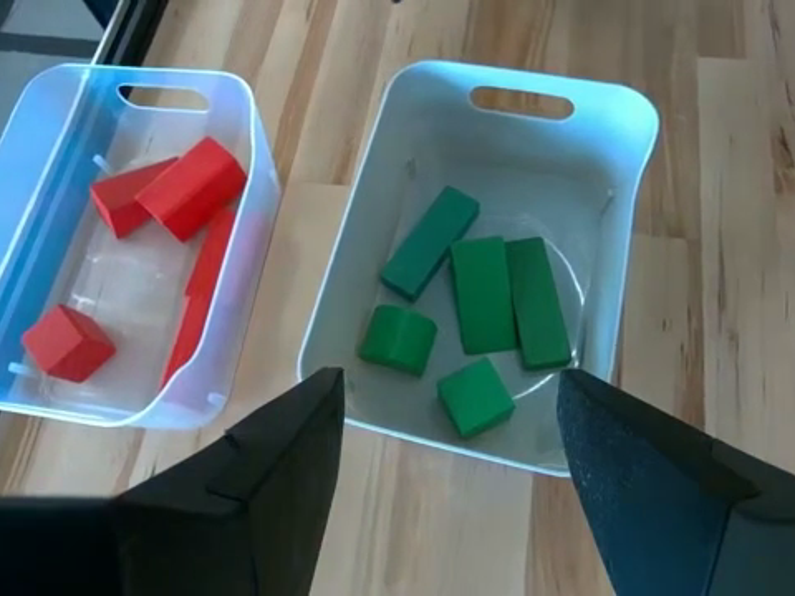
Reading the photo row by row from the top, which of the green block near x=449, y=216 or the red cube near x=70, y=348 would you reach first? -> the green block
If x were measured leftward from the right edge, which of the red cube near x=70, y=348 and the image centre would have the higher x, the centre or the object? -> the object
If a cloth were dragged sideways across the view toward the left, which would be the final one it met, the red cube near x=70, y=348 or the green block near x=449, y=216? -> the red cube
If pixels are streamed from the bottom row upward, does the green block near x=449, y=216 arrive after the red cube near x=70, y=348? -> yes
